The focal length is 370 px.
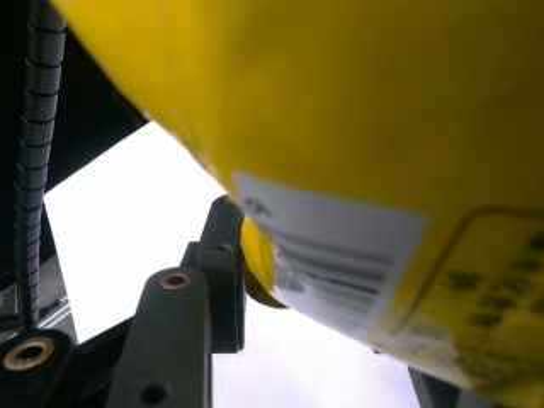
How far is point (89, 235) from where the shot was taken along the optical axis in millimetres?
336

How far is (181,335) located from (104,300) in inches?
9.87

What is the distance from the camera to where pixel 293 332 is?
8.29 inches

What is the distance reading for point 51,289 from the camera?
4.257 ft

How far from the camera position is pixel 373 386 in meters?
0.179

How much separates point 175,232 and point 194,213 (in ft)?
0.070

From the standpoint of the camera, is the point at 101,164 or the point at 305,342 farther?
the point at 101,164

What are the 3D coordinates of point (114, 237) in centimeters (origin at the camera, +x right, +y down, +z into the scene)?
(-13.8, 2.9, 32.2)

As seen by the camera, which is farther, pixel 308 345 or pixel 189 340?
pixel 308 345

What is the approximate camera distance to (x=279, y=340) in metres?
0.210

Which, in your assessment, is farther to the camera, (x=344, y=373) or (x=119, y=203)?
(x=119, y=203)

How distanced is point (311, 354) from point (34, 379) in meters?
0.165

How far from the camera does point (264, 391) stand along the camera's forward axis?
0.195m

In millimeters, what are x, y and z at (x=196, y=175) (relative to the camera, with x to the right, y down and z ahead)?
(-69, -26, 336)

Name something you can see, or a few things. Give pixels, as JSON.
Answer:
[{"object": "bag", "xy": [379, 128]}]

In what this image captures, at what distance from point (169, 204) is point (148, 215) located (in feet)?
0.068

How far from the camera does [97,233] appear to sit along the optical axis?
0.333m

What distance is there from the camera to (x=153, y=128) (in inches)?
16.56
